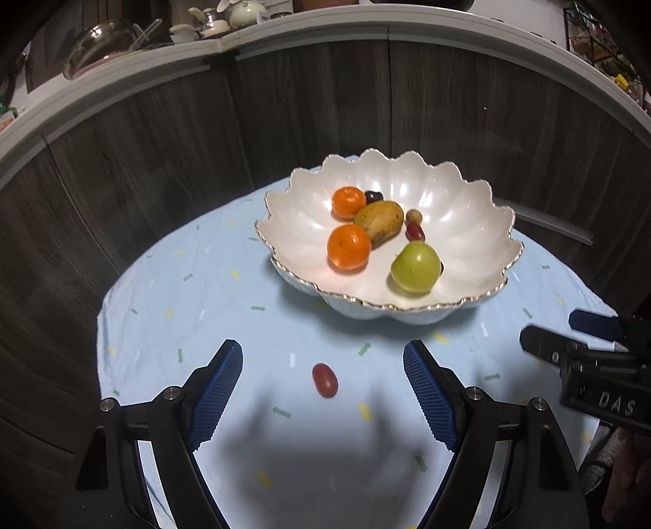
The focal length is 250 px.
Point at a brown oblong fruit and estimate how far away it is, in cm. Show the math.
Position in the image: (379, 223)
Edges: (368, 204), (393, 237)
Size in pixels = √((393 - 368)² + (237 - 204)²) = 41 px
Physical size ≈ 4.8 cm
Depth = focal length · physical size / size in pixels = 250 · 4.8 / 41 = 29.3 cm
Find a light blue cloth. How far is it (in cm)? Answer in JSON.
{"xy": [183, 285], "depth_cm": 28.2}
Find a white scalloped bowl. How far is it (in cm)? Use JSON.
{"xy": [468, 228], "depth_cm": 27.3}
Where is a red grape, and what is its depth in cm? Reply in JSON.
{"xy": [324, 379], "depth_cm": 18.5}
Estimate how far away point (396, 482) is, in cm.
13.0
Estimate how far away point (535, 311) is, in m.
0.202
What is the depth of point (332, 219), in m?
0.326
